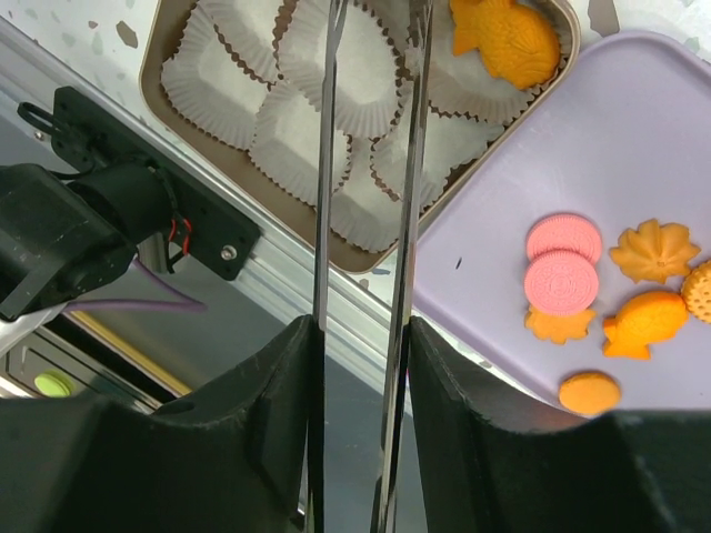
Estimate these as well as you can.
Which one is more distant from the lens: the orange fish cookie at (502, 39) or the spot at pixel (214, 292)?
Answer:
Between the orange fish cookie at (502, 39) and the spot at pixel (214, 292), the greater distance from the camera belongs to the spot at pixel (214, 292).
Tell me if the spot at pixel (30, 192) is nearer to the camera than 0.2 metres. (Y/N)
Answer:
N
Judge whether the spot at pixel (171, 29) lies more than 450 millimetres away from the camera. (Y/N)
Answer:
N
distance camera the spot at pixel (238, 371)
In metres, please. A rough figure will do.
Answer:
The spot at pixel (238, 371) is at a depth of 0.10 metres.
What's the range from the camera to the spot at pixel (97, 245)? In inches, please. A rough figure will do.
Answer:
The spot at pixel (97, 245) appears at a camera distance of 11 inches.
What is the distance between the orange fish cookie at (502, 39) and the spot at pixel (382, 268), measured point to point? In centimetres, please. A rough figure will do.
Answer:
The distance separating the orange fish cookie at (502, 39) and the spot at pixel (382, 268) is roughly 18 centimetres.
